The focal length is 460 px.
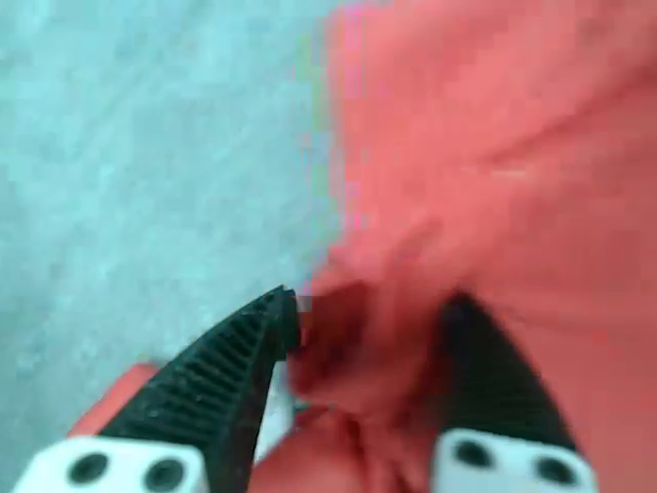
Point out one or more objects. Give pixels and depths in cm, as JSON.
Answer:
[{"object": "red shirt", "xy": [482, 154], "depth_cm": 11.4}]

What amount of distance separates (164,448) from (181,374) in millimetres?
21

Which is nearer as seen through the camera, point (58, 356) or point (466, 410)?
point (466, 410)

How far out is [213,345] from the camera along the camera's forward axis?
104mm

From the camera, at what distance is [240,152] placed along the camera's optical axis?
12.0cm

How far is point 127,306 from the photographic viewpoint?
137mm

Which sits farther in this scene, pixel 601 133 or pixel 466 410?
pixel 601 133

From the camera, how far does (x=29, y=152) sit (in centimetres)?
12.1

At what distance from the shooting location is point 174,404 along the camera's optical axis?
88mm

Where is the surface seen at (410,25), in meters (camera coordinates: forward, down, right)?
(0.108, -0.050, 0.020)

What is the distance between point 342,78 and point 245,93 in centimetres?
2.4

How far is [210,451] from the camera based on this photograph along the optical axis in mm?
80

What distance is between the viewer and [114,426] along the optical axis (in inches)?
3.28

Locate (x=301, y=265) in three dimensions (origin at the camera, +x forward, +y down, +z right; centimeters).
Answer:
(13.0, 0.7, -0.6)

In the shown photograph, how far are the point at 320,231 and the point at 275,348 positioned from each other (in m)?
0.033

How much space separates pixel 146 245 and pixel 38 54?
0.175ft

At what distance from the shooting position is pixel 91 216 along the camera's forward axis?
12.7cm

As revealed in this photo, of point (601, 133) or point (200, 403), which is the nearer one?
point (200, 403)
